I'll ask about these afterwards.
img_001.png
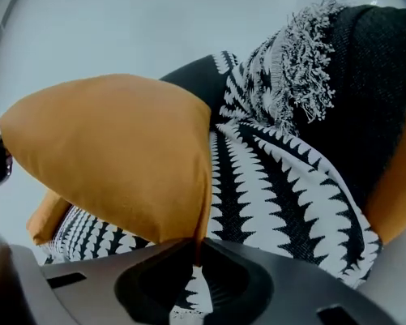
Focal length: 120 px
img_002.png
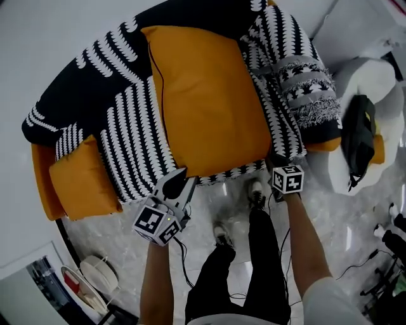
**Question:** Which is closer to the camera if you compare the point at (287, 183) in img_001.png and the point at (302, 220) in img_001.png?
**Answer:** the point at (302, 220) in img_001.png

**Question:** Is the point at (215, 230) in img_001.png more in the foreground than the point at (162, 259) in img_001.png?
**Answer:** nope

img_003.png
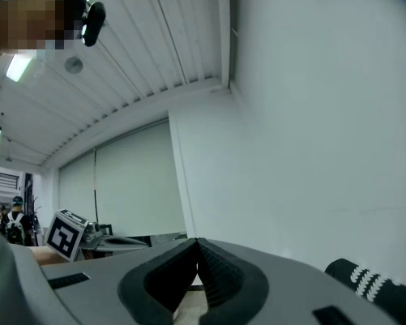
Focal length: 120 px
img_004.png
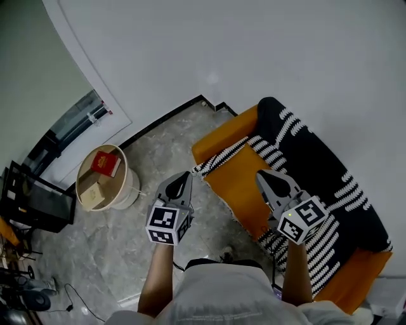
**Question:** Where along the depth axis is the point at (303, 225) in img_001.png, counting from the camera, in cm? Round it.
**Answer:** about 9 cm

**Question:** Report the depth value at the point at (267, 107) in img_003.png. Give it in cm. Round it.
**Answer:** about 103 cm

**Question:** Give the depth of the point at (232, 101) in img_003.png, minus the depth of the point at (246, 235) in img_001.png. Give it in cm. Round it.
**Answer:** 156 cm

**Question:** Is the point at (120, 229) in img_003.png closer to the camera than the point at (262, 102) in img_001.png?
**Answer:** nope

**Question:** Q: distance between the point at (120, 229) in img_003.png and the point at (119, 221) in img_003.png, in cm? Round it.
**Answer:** about 15 cm

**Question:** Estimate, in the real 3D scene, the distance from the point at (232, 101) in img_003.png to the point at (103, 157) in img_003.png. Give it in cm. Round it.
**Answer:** about 248 cm

